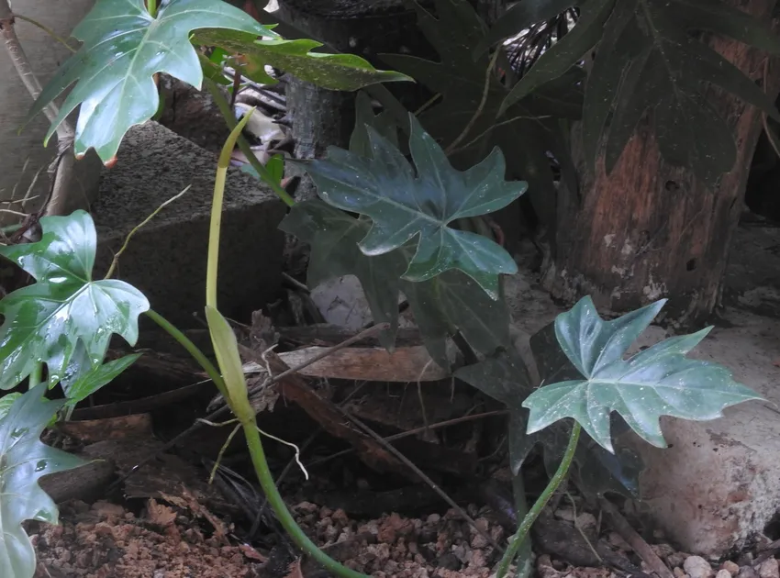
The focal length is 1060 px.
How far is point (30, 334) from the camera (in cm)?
113.8
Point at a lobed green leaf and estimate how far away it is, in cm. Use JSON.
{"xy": [629, 378], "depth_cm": 108.0}
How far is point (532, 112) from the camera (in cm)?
152.9
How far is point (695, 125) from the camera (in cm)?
134.6
